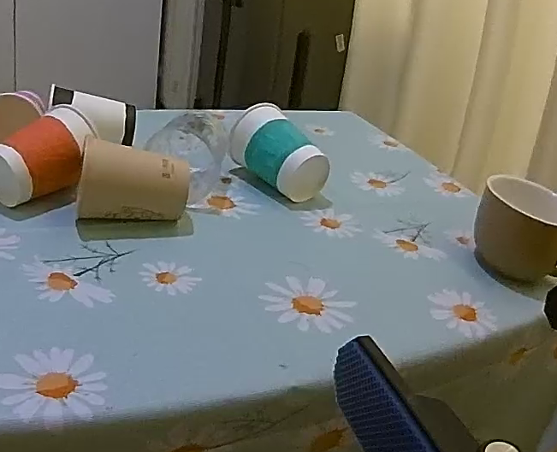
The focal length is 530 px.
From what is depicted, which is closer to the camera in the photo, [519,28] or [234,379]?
[234,379]

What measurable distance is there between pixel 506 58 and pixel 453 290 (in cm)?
84.3

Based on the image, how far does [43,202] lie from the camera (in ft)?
1.423

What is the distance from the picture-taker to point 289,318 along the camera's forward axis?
36.6 centimetres

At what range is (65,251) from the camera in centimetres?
37.7

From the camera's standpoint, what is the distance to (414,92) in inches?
53.61

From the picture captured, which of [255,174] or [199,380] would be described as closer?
[199,380]

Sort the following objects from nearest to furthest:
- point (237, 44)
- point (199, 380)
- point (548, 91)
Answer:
point (199, 380)
point (548, 91)
point (237, 44)

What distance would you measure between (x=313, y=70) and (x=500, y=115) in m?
0.581

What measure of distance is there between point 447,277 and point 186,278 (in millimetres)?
231

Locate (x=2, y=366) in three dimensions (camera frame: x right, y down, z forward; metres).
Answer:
(-0.152, 0.083, 0.263)

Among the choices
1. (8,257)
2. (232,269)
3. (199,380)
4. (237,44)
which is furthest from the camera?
(237,44)

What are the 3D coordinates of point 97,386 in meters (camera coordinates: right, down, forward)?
(-0.096, 0.091, 0.271)

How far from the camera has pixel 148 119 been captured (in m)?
0.668

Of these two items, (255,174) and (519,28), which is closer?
(255,174)

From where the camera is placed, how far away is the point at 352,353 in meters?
0.116

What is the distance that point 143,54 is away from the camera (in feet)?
5.712

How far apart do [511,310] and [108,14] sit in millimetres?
1612

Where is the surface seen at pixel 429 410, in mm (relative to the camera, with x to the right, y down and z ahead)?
(30, 34, 94)

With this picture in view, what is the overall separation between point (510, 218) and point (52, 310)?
0.379m

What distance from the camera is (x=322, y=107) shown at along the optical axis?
156.2 centimetres

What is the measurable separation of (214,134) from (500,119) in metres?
0.858

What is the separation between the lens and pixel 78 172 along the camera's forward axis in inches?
17.56
